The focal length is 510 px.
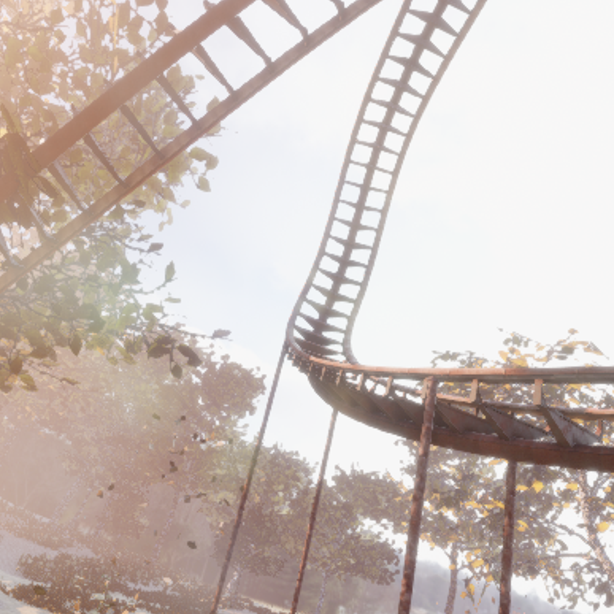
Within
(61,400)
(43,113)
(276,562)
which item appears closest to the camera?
(43,113)

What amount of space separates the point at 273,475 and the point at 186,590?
26.3m

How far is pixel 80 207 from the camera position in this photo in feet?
31.1

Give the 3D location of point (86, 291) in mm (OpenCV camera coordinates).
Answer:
(-5934, -425, 13218)

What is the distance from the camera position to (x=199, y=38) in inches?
366

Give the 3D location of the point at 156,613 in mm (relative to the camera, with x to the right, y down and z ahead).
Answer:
(-10132, 20332, 33320)

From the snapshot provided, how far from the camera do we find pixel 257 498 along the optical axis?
2934 inches

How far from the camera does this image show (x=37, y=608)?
25.7 meters

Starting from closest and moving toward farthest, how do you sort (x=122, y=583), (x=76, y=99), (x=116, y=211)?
(x=116, y=211) < (x=76, y=99) < (x=122, y=583)

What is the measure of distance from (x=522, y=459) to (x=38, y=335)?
445 inches

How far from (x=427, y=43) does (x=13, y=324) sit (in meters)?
16.3

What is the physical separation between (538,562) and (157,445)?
135 ft

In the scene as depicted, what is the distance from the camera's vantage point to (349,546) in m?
64.1

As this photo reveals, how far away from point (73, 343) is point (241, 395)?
177 ft

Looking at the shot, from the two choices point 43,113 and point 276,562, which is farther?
point 276,562

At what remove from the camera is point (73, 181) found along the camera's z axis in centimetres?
1424

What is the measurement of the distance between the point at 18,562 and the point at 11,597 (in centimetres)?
1578

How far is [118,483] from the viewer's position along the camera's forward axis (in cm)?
7662

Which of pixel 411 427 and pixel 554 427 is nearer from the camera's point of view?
pixel 554 427

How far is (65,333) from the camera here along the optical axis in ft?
54.3

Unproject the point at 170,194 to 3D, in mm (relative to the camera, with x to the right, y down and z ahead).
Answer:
(-4559, -3718, 16471)

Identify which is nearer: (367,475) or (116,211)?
(116,211)

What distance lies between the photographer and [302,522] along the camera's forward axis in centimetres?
6906
